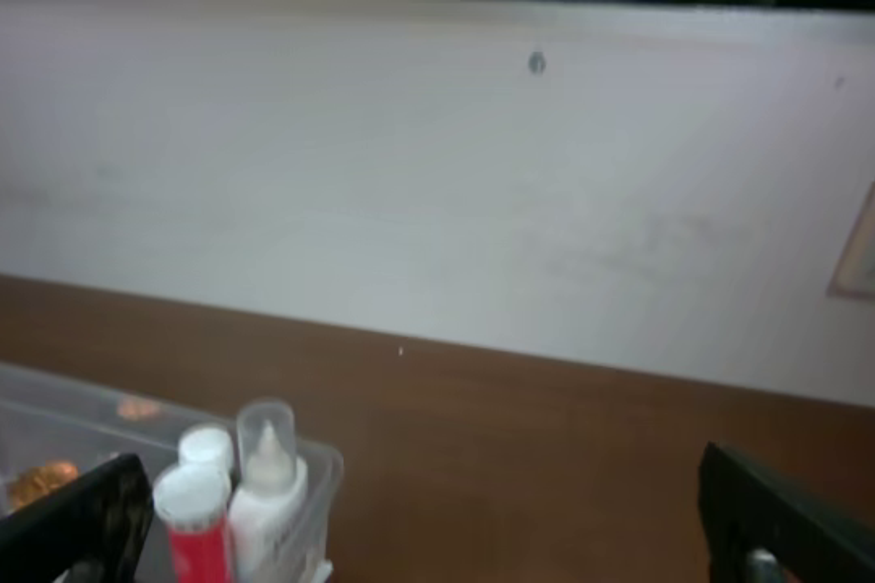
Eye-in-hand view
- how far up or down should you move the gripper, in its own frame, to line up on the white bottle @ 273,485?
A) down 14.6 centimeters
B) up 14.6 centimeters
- A
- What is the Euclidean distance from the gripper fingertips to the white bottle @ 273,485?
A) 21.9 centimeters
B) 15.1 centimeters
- A
